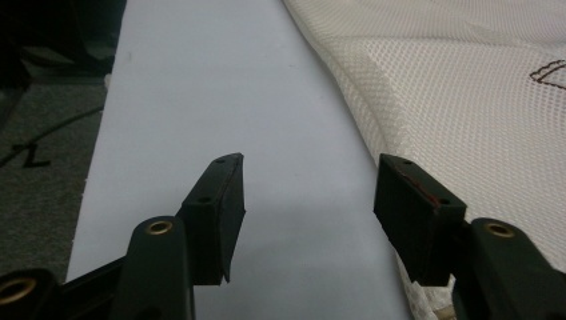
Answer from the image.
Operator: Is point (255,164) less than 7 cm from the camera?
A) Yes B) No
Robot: B
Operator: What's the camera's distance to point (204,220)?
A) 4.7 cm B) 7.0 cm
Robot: B
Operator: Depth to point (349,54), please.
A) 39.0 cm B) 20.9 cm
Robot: B
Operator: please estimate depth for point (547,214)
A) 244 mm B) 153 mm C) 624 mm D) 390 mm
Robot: B
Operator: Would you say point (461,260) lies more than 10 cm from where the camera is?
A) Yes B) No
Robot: B
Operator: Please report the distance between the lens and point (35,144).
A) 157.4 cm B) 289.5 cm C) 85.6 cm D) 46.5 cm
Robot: C
